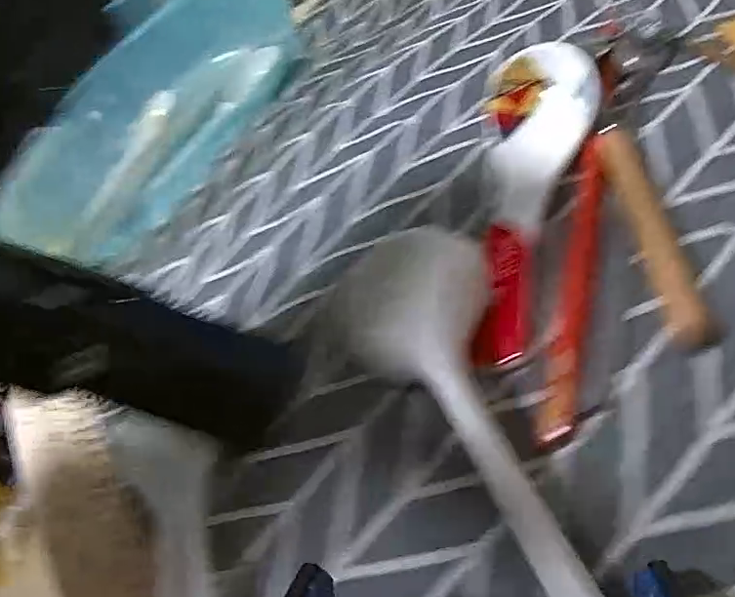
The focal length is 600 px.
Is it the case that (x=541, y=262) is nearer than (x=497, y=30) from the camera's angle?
Yes

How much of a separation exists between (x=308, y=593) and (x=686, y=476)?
0.086 m

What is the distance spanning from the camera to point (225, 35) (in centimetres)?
33.7

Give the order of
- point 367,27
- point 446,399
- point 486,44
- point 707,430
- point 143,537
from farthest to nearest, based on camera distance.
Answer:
1. point 367,27
2. point 486,44
3. point 143,537
4. point 446,399
5. point 707,430

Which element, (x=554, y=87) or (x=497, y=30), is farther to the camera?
(x=497, y=30)

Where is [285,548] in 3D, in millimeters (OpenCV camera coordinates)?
(-26, 71, 163)

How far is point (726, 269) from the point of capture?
0.467 feet

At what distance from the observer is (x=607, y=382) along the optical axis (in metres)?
0.141

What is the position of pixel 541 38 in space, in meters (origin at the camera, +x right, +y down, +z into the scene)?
(0.079, -0.135, 0.274)

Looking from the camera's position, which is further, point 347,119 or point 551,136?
point 347,119

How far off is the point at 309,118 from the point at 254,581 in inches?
10.04

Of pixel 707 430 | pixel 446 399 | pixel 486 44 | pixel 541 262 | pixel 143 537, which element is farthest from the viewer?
pixel 486 44

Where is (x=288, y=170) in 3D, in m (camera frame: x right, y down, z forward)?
(-0.042, -0.067, 0.305)

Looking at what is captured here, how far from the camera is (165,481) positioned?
208mm

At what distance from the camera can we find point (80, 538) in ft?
0.718

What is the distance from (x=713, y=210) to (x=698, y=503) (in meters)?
0.092

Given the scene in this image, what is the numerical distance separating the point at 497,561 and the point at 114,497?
16.6 cm

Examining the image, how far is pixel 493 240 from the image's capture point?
18.4cm

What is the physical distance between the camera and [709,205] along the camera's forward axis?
0.159m

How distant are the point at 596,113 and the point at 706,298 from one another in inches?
3.67

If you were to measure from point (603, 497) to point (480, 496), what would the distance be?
0.103 ft

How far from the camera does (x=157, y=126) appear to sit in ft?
1.098

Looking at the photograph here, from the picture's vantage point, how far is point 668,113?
0.194m
